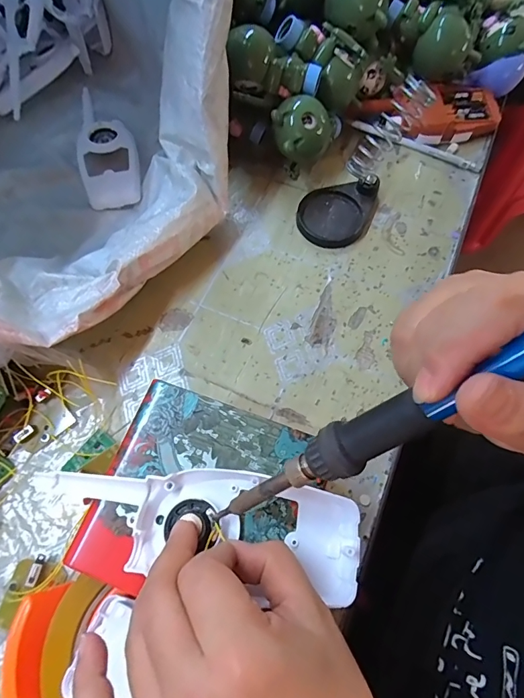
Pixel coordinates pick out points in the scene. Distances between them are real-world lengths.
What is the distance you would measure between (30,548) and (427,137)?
521mm

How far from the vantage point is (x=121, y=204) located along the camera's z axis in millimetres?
408

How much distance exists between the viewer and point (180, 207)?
0.344m

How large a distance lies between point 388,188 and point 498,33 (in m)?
0.245

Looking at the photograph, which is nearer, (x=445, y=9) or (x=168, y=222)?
(x=168, y=222)

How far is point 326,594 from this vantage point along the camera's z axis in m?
0.204

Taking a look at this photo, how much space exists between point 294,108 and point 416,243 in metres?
0.172

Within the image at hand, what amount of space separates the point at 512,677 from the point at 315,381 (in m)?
0.214

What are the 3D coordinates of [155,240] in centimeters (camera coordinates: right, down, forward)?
(-8.4, -8.7, 33.2)

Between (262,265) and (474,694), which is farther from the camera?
(262,265)

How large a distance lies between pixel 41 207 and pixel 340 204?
299 millimetres

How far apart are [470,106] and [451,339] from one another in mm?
427

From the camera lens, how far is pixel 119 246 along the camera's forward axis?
0.336 m

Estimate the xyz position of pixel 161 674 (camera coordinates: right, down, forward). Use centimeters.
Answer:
(-3.5, 11.2, 14.6)

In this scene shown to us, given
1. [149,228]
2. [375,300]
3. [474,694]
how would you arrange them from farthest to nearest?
[375,300] → [149,228] → [474,694]

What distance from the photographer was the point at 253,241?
40.6 cm

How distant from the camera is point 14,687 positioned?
21.3 cm

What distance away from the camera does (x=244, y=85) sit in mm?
389

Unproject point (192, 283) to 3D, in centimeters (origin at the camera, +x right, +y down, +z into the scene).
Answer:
(-6.4, -6.1, 38.6)

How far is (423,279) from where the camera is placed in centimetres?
38.7

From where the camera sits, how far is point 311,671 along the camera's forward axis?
0.148 metres

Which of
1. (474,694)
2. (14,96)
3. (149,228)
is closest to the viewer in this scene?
(474,694)

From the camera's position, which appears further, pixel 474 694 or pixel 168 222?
pixel 168 222
